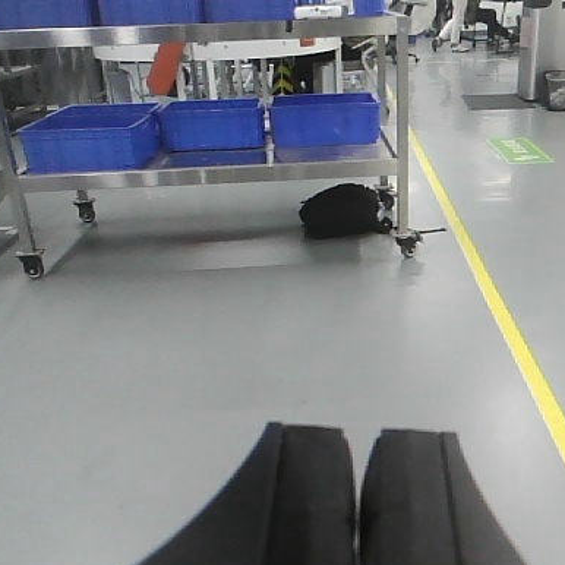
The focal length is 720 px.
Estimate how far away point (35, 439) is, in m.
1.710
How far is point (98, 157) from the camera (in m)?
2.566
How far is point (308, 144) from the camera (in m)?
2.873
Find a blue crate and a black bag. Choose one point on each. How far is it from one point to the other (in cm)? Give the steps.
Blue crate: pixel (306, 120), depth ≈ 284.2 cm
Black bag: pixel (343, 211), depth ≈ 293.0 cm
Gap in the image plane ≈ 37.2 cm
Depth gap = 293.0 − 284.2 = 8.8 cm
Total distance = √(gap in the image plane² + depth gap²) = √(37.2² + 8.8²) = 38.2 cm
